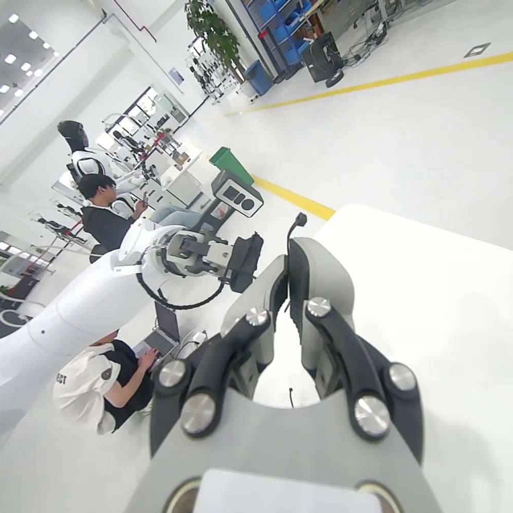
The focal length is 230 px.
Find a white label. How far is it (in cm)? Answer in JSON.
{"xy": [237, 505], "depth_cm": 4.4}
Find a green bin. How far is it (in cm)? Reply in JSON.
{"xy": [223, 160], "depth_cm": 243.4}
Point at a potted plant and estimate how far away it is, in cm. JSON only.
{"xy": [207, 25], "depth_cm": 394.2}
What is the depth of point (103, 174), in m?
2.099
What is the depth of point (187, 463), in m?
0.051
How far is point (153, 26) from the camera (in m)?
4.662
